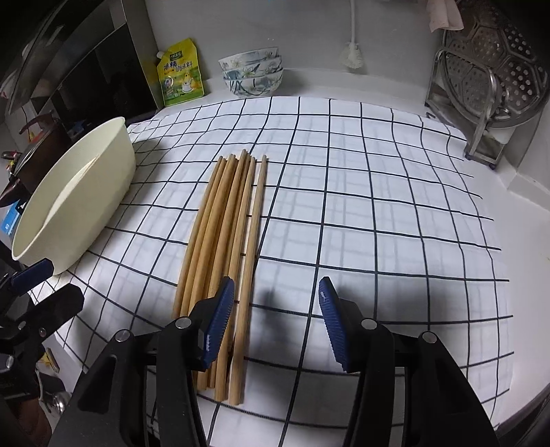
Please tell me the depth of the point at (332,193) as seen from the camera.
[A] 7.8 inches [B] 2.7 inches [C] 4.6 inches [D] 13.1 inches
[A] 7.8 inches
need distance the black-gridded white cloth near (378,224) to the point at (332,193)
[A] 4.5 inches [B] 1.0 inches [C] 2.1 inches
[C] 2.1 inches
For this image, is the point at (439,124) less than 5 inches away from the camera?
[A] No [B] Yes
[A] No
Depth to the point at (121,305), please.
[A] 3.4 inches [B] 5.9 inches
[B] 5.9 inches
